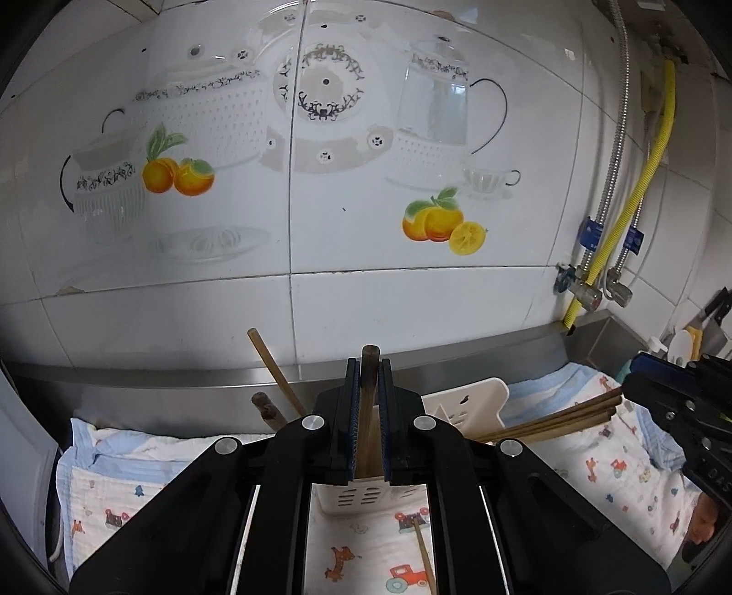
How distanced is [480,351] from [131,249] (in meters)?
0.409

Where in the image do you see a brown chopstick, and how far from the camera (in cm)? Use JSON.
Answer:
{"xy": [368, 403], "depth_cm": 12.6}

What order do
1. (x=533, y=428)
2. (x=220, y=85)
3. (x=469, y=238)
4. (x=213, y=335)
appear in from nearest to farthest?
(x=220, y=85) < (x=533, y=428) < (x=213, y=335) < (x=469, y=238)

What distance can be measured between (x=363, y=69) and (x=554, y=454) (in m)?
0.521

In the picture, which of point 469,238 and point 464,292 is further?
point 464,292

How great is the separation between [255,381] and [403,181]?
0.242m

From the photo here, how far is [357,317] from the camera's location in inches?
11.39

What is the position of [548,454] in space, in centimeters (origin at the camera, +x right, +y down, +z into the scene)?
(26.8, 23.7, 31.0)

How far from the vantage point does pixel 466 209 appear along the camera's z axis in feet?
0.845

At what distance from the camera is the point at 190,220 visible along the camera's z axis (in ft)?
0.624

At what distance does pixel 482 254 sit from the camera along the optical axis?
11.50 inches

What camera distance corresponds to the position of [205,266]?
21.5 cm

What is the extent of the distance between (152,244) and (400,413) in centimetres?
23.6

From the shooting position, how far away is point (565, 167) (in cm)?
26.0

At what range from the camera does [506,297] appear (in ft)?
1.125

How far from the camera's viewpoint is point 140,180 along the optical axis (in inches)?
6.13

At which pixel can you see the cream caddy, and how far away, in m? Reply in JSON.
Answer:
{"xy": [476, 403], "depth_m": 0.271}

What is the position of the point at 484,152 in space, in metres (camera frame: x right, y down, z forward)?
(0.110, -0.137, 0.228)

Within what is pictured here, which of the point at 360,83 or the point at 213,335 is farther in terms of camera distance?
the point at 213,335
